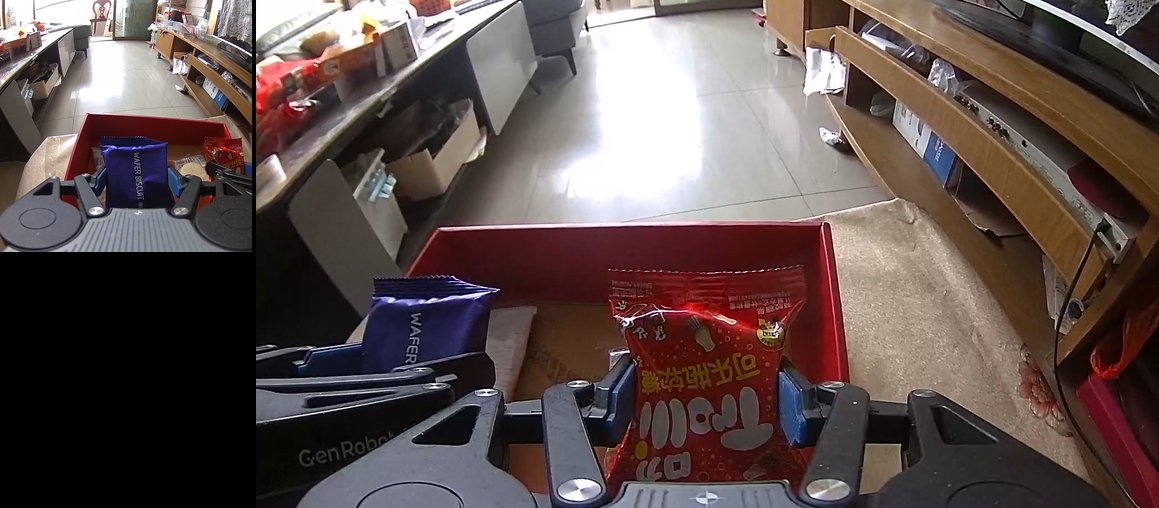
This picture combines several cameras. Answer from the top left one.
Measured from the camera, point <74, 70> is 123 cm away.
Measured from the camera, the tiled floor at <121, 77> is 109 cm away.
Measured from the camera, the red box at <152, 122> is 26 cm away.
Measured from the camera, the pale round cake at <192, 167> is 21 cm away.
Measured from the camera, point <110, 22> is 218 cm away.
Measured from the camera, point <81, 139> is 23 cm away.
